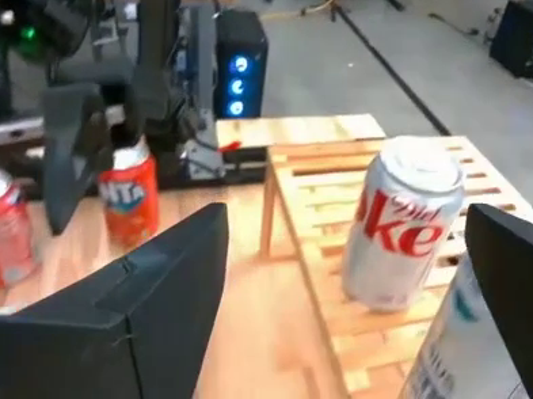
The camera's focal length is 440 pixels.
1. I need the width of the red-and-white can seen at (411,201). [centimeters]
5.7 centimeters.
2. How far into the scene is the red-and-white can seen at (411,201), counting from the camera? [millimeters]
264 millimeters.
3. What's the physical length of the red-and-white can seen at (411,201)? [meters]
0.128 meters.
